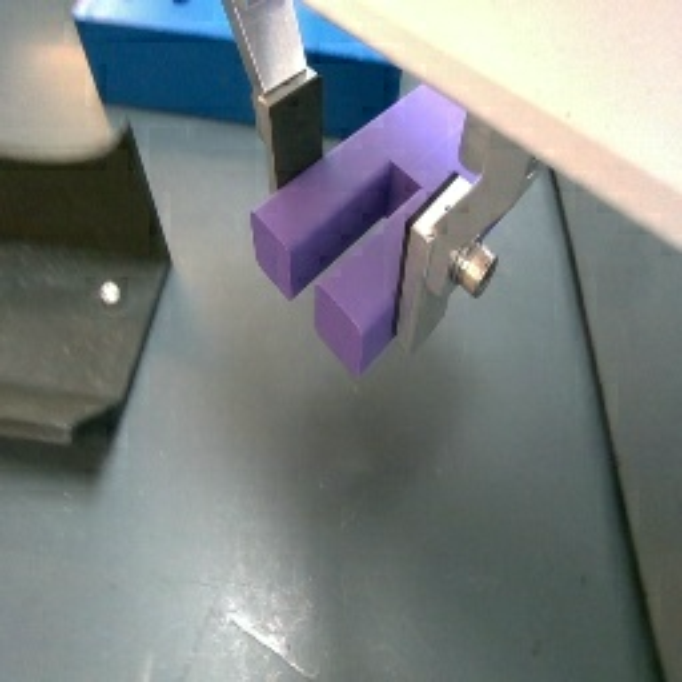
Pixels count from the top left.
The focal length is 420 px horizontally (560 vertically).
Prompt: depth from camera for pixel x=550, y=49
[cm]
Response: approx. 6.1 cm

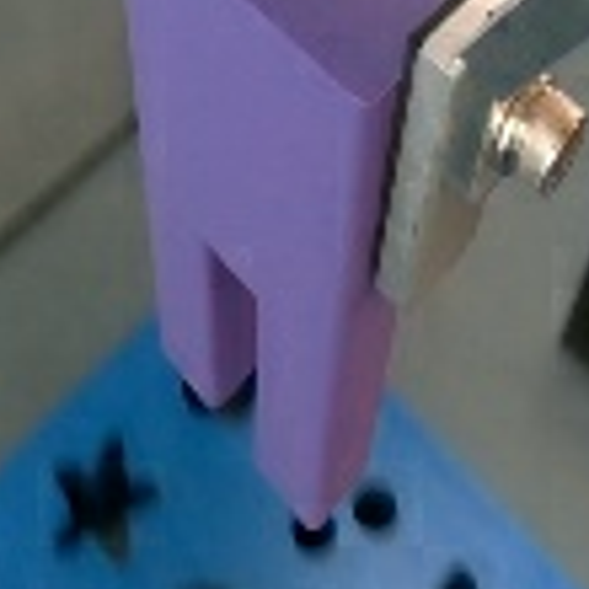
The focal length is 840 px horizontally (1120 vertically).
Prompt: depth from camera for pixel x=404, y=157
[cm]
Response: approx. 12.2 cm

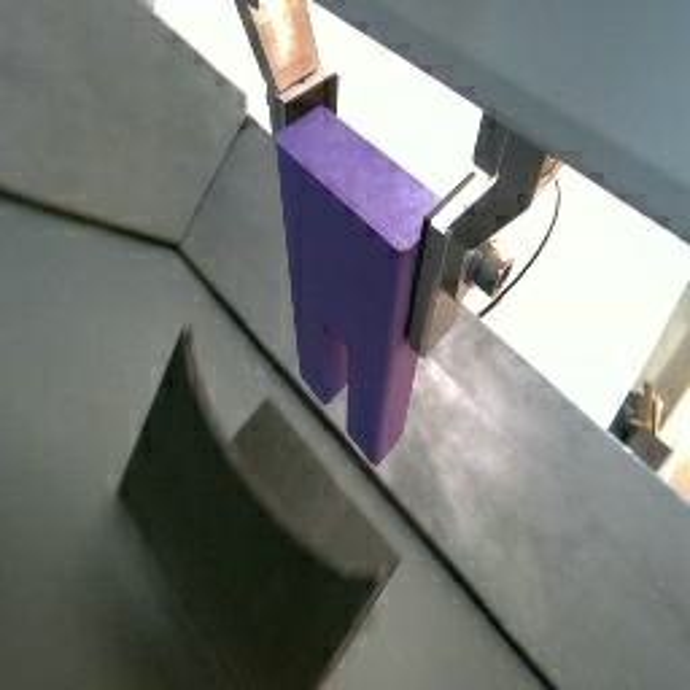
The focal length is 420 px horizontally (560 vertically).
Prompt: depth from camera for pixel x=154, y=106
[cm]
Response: approx. 47.6 cm

